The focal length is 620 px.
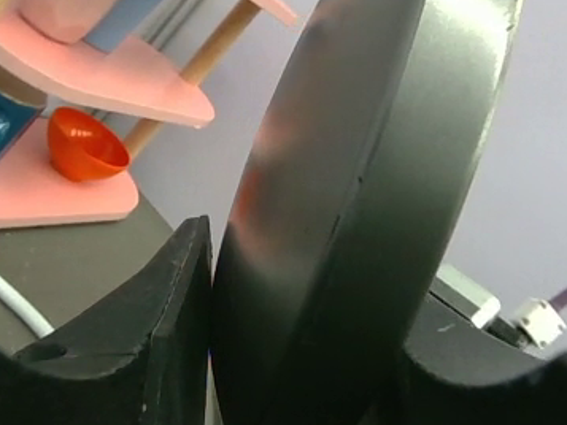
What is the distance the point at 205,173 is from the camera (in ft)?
3.227

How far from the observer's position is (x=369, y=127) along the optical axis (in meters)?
0.068

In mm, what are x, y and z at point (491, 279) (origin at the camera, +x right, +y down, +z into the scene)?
(274, 88, 830)

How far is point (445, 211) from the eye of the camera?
0.223 ft

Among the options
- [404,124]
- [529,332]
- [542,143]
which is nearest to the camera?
[404,124]

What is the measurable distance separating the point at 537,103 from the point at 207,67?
43.8cm

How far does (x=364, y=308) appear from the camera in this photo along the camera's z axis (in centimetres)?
7.1

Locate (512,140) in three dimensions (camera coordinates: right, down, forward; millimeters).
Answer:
(299, -95, 810)

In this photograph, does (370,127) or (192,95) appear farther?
(192,95)

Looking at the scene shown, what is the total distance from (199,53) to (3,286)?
15.98 inches

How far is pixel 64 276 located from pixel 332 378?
0.638 metres

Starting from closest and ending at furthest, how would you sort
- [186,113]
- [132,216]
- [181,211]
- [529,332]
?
1. [529,332]
2. [186,113]
3. [132,216]
4. [181,211]

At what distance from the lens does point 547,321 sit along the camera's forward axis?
1.009 feet

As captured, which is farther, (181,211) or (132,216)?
(181,211)

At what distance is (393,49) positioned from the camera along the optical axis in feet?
0.224

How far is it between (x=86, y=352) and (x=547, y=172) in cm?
81.5

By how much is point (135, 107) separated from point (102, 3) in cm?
10.9

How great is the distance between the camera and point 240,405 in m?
0.090

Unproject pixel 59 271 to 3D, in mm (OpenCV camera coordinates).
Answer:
(-239, 63, 665)

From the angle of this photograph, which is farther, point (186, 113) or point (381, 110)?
point (186, 113)

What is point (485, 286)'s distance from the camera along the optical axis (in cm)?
83.6

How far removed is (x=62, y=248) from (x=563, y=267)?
613 millimetres

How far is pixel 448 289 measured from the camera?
0.318 metres
